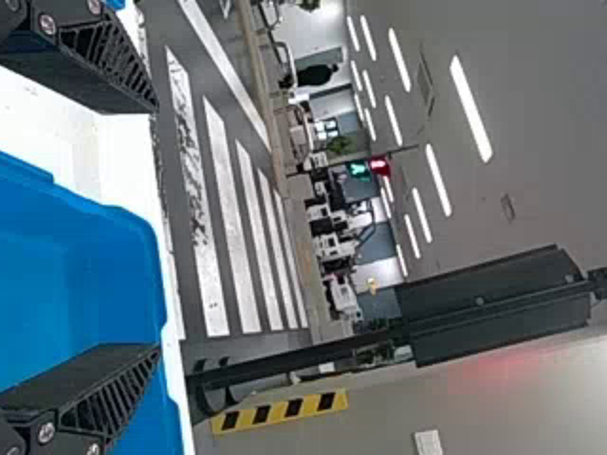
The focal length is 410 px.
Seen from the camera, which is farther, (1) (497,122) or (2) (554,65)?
(1) (497,122)

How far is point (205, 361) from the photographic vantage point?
8.220ft

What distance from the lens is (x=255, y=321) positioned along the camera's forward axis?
3.775 m

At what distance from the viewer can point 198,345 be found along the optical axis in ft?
8.182

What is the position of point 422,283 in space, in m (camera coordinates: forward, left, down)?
(1.737, -0.503, 0.237)

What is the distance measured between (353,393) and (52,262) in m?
2.129

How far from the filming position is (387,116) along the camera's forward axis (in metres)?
7.594

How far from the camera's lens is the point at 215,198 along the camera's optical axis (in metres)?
3.509

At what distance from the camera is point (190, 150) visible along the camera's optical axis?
10.490 feet

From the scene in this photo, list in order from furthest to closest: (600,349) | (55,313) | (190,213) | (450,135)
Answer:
(450,135) > (190,213) > (600,349) > (55,313)

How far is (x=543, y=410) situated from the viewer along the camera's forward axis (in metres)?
2.090

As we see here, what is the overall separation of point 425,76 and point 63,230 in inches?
247.57

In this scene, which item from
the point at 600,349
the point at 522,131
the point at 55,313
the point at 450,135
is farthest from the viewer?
the point at 450,135

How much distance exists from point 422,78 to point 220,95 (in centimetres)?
319.4

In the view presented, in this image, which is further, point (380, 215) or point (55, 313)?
point (380, 215)

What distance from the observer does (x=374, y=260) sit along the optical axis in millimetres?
8531

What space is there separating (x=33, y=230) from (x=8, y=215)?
4.3 cm

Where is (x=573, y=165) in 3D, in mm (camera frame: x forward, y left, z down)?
(2969, -1986, -454)

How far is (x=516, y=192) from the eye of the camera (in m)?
4.027

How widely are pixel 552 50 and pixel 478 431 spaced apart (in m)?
2.612

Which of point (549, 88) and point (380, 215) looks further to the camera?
point (380, 215)

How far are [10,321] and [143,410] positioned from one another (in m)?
0.155

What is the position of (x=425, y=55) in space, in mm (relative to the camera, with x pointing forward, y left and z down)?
(5756, -1730, -2429)
